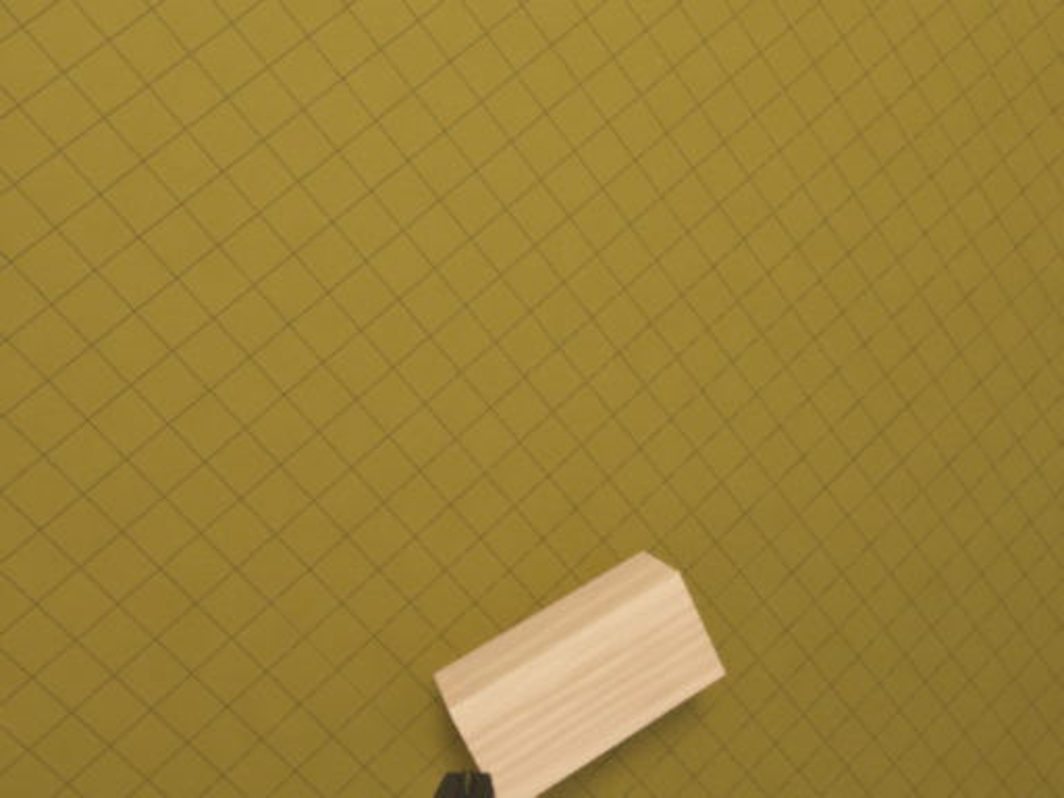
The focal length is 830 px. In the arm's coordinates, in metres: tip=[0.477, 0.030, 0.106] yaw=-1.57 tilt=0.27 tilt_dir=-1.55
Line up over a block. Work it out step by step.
Block: pixel (580, 676)
Spot straight below the gripper: (394, 596)
Error right in the image ≈ 0.049 m
Error up in the image ≈ -0.019 m
Image right, in the arm's axes = (cos(yaw), sin(yaw)) = (cos(-1.57), sin(-1.57)) = (0.001, -1.000)
Image up, in the arm's axes = (-sin(yaw), cos(yaw)) = (1.000, 0.001)
Move = error right * image right + error up * image up = 0.049 * (0.001, -1.000) + (-0.019) * (1.000, 0.001) = (-0.019, -0.049) m
New position = tip + move = (0.477, 0.030) + (-0.019, -0.049) = (0.458, -0.019) m
Distance to move = sqrt((-0.019)^2 + (-0.049)^2) = 0.053 m
Lined up to begin with (within 0.02 m)? 0.053 >= 0.02, so no
